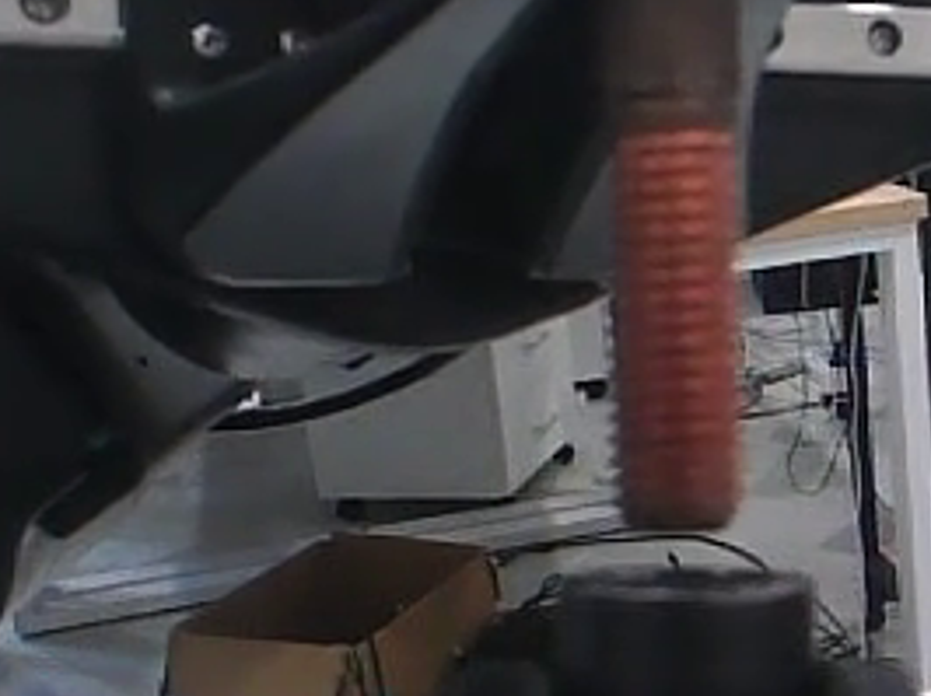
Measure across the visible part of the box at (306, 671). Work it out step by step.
Physical size: about 34.4 cm
Endpoints: (172, 693), (469, 646)
Apparent size = sqrt((469 - 172)^2 + (693 - 646)^2) = 301 px
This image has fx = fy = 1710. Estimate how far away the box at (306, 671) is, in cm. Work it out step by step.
Distance = focal length * physical size / apparent size = 1710 * 34.4 / 301 = 195.4 cm
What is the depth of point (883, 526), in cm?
228.4
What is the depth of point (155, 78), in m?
0.158
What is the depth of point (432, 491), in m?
3.003
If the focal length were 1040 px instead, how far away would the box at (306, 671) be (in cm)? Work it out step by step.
Distance = focal length * physical size / apparent size = 1040 * 34.4 / 301 = 118.9 cm
